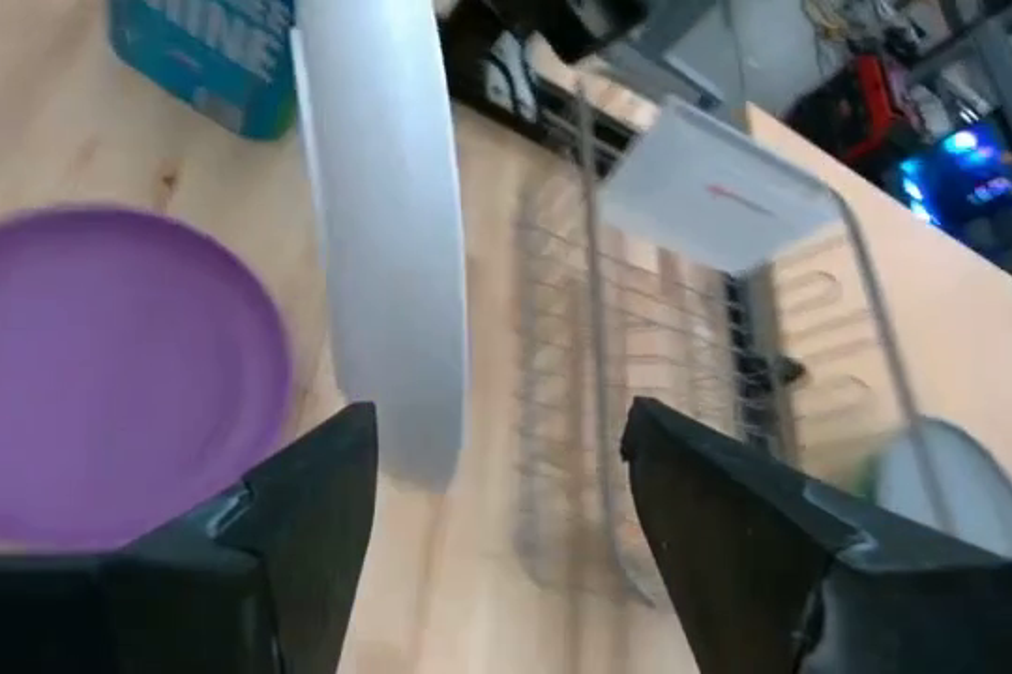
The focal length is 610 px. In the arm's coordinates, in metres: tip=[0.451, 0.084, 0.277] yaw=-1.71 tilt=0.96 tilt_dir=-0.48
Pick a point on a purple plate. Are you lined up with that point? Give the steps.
Purple plate: pixel (81, 362)
Spot straight below the gripper: (241, 603)
Gap right in the image ≈ -0.108 m
Gap up in the image ≈ 0.117 m
Image right, in the arm's axes = (cos(yaw), sin(yaw)) = (cos(-1.71), sin(-1.71)) = (-0.139, -0.990)
Image up, in the arm's axes = (-sin(yaw), cos(yaw)) = (0.990, -0.139)
Move = gap right × image right + gap up × image up = -0.108 × (-0.139, -0.990) + 0.117 × (0.990, -0.139) = (0.131, 0.091) m
Goal = tip + move = (0.451, 0.084) + (0.131, 0.091) = (0.582, 0.175) m
Distance to move = √(0.131² + 0.091²) = 0.160 m
Lined up (within 0.02 m)? 0.160 ≥ 0.02, so no
